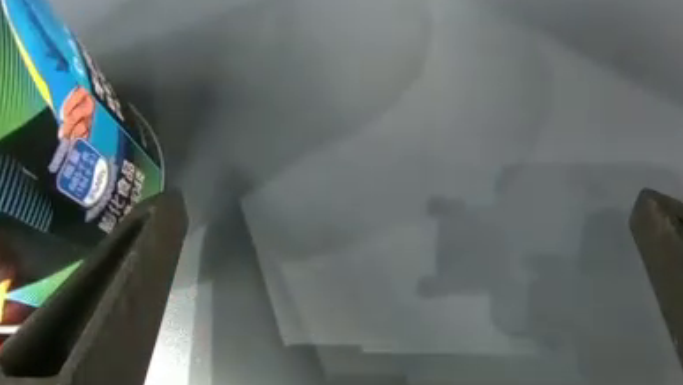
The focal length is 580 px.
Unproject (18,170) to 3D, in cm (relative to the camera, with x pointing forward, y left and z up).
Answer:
(9.6, 5.3, 0.4)

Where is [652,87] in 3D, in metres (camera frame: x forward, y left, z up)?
(0.159, -0.086, 0.029)

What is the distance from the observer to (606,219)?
14.7 cm

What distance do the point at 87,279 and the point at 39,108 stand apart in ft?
0.096

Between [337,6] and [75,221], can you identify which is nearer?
[75,221]

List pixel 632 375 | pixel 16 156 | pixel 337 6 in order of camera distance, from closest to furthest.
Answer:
pixel 16 156 → pixel 632 375 → pixel 337 6

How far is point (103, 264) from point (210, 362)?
0.053 meters

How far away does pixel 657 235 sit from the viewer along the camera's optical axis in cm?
10.9

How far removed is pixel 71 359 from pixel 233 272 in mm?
68

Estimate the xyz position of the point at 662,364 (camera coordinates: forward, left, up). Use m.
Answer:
(0.134, -0.078, -0.042)

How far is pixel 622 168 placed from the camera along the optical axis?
0.496 ft

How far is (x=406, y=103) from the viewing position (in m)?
0.159

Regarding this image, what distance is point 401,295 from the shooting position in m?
0.142

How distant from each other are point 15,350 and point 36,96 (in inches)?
1.60

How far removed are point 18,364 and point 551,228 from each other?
12.0cm

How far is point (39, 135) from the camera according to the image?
98 mm

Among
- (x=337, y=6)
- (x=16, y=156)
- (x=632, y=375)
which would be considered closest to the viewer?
(x=16, y=156)

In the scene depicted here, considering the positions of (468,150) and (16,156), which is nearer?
(16,156)

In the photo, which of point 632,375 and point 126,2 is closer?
point 632,375

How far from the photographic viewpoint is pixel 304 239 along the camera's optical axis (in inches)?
5.81

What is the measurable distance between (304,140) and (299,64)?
0.076 feet

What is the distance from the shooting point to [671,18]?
0.546ft

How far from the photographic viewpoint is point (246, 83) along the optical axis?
0.163 meters
